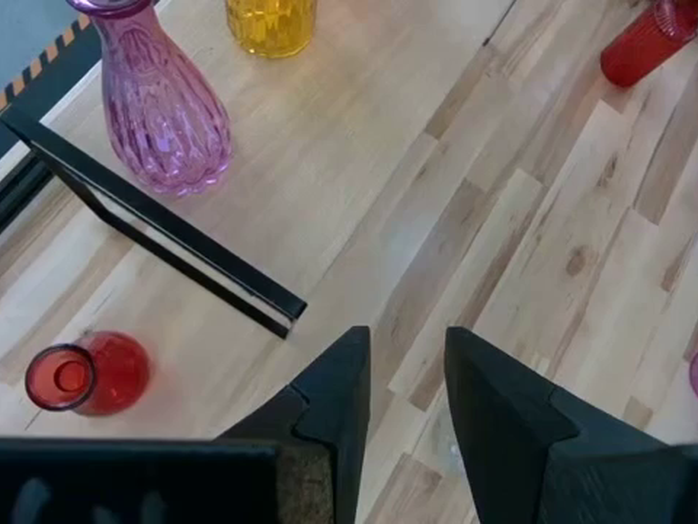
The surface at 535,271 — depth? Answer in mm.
Estimated at 490 millimetres.
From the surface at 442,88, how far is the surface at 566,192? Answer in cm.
~25 centimetres
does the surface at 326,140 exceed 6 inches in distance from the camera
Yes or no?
Yes
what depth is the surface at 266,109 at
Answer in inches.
Close to 13 inches.
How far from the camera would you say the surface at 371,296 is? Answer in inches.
It's 18 inches away.
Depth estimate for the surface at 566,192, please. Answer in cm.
About 52 centimetres.
